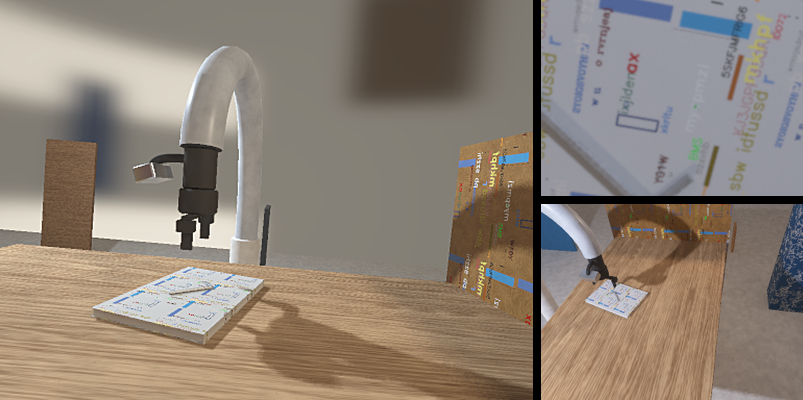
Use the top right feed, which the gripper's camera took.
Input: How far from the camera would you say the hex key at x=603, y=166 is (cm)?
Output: It's roughly 17.2 cm from the lens.
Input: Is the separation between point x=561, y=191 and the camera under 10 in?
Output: Yes
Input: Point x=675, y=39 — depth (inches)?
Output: Depth: 6.4 in.
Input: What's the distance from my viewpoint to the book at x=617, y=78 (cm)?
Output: Approximately 16.5 cm.
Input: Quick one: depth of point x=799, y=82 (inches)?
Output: Roughly 6.7 in.
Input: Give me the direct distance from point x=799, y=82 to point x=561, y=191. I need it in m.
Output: Approximately 0.106 m.
